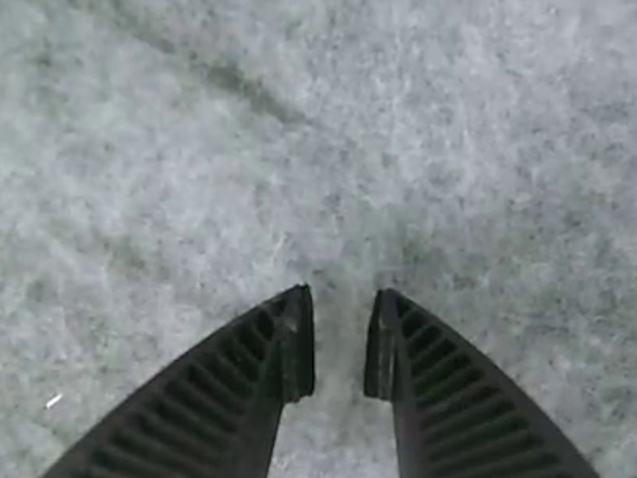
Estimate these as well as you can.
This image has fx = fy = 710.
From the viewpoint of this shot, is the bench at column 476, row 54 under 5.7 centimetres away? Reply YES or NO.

NO

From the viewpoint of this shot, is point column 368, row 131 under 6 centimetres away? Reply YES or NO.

NO

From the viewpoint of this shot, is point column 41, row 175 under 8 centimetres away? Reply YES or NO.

NO

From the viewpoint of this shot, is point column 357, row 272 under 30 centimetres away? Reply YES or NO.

YES

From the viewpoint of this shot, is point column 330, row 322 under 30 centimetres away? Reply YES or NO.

YES

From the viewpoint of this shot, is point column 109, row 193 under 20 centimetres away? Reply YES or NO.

YES

